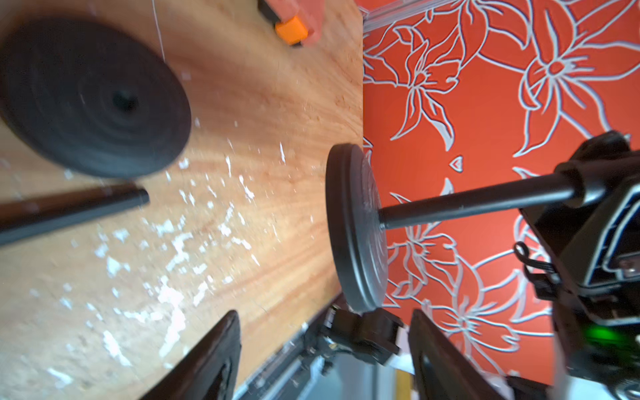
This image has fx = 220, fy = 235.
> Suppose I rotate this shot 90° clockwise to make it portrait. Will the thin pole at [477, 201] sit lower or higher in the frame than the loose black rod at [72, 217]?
Lower
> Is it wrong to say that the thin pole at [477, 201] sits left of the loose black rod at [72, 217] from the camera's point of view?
Yes
